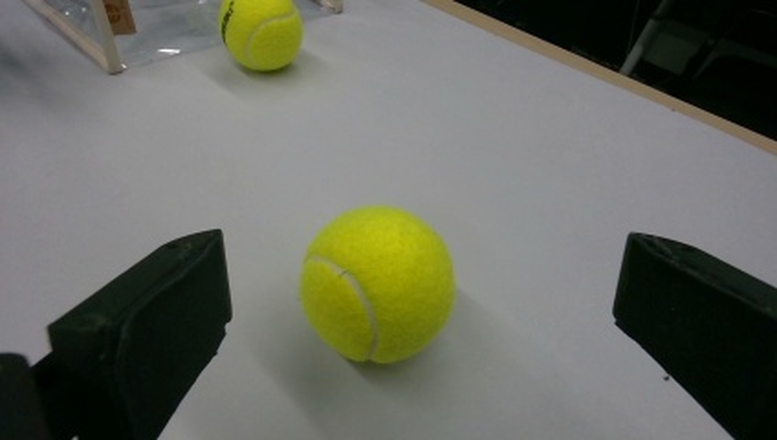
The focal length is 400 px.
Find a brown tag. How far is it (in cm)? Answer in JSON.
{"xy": [121, 22], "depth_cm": 30.4}
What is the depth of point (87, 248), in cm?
20.5
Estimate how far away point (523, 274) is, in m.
0.226
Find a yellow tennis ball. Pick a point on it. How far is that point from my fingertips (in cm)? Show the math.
Where the fingertips would meet: pixel (419, 242), depth: about 11.2 cm
Yellow tennis ball: pixel (376, 288), depth: about 14.1 cm
Ahead = object depth - fingertip depth = 14.1 - 11.2 = 2.9 cm
Right of the fingertips: about -1.3 cm
Down from the fingertips: about 1.8 cm
Distance = sqrt(ahead^2 + right^2 + down^2) = sqrt(2.9^2 + (-1.3)^2 + 1.8^2) = 3.7 cm
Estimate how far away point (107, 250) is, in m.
0.206
